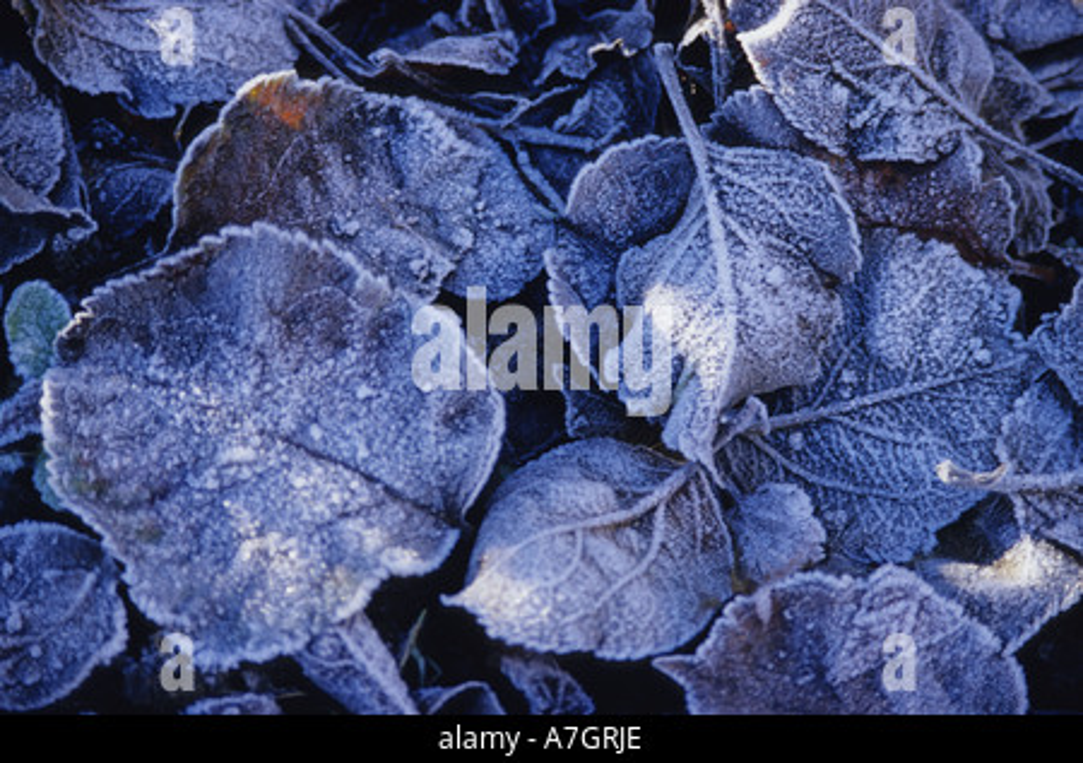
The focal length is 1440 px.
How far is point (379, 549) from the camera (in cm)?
18.9
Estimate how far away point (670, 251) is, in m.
0.207
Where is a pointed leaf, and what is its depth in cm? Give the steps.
Pixel: (369, 184)
Edge pixels: (196, 140), (552, 232)
Span in pixels = √((552 - 196)² + (232 - 140)²) = 368 px
Physical span ≈ 5.3 cm
Depth = focal length × physical span / span in pixels = 1440 × 5.3 / 368 = 20.7 cm
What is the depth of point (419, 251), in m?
0.208
